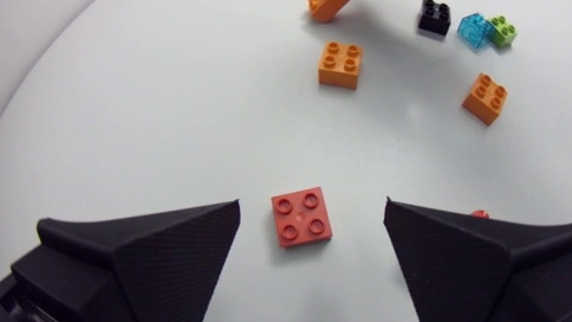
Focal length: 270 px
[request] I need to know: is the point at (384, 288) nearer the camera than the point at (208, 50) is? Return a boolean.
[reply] True
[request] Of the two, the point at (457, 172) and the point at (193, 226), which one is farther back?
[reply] point at (457, 172)
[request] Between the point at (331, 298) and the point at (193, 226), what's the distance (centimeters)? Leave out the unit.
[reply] 11.3
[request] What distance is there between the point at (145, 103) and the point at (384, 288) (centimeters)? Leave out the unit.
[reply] 25.3
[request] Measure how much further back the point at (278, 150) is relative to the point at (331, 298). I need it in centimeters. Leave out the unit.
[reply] 4.2
